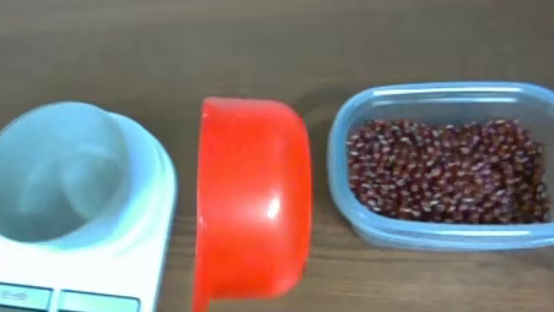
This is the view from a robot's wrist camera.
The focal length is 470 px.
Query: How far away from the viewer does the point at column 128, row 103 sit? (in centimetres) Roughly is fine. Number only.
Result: 46
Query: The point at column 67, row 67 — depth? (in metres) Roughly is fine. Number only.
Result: 0.49
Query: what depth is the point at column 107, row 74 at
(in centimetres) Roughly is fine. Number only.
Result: 48
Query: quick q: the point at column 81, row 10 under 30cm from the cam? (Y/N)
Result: N
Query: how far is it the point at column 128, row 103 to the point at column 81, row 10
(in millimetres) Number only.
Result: 163
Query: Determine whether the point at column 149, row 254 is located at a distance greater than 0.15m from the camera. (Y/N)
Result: Y
